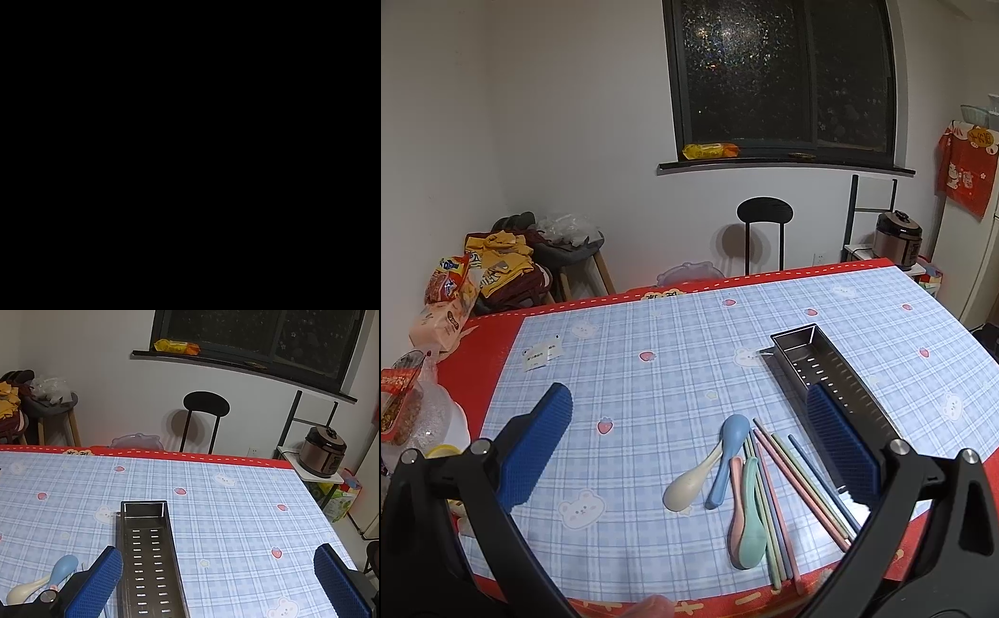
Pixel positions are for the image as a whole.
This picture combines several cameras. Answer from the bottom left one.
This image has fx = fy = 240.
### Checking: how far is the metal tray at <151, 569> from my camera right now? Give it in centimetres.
approximately 40 cm

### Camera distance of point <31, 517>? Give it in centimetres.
approximately 44 cm

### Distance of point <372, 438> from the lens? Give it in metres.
approximately 1.65 m

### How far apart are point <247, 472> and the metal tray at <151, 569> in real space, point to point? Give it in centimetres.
approximately 43 cm

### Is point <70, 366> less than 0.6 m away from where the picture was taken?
no

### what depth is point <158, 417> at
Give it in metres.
approximately 1.43 m

